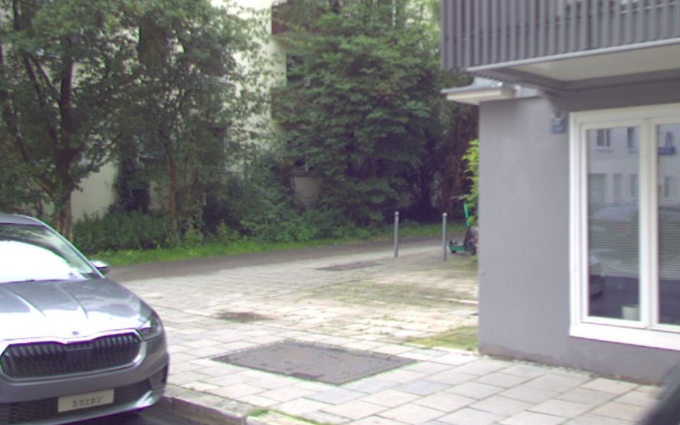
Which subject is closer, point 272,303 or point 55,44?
point 272,303

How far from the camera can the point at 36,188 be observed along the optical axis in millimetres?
16423

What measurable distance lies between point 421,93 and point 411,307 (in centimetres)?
1346

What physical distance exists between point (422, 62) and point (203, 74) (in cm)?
620

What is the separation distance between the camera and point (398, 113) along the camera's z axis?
20137 millimetres

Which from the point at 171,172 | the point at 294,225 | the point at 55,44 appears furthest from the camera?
the point at 294,225

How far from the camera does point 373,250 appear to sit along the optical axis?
18.9 m

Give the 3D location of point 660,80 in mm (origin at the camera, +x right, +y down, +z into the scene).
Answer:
(2400, -954, 5481)

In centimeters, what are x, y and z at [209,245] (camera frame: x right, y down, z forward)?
(-326, 80, 1950)

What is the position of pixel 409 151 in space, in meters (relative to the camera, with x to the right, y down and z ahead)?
(2.17, -1.83, 23.28)

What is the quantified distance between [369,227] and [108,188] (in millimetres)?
7421

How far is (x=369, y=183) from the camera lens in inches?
856

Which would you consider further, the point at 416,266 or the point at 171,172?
the point at 171,172

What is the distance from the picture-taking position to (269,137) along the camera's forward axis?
23.9 metres

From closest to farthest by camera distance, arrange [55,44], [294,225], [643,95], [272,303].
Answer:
1. [643,95]
2. [272,303]
3. [55,44]
4. [294,225]

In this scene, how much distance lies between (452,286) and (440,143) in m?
14.7

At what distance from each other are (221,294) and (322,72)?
34.6 feet

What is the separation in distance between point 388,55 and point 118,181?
27.7 ft

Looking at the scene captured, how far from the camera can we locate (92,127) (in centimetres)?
1608

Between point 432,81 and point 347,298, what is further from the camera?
point 432,81

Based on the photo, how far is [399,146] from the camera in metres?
23.4

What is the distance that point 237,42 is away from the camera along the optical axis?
1702 centimetres

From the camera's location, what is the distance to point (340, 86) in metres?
20.1
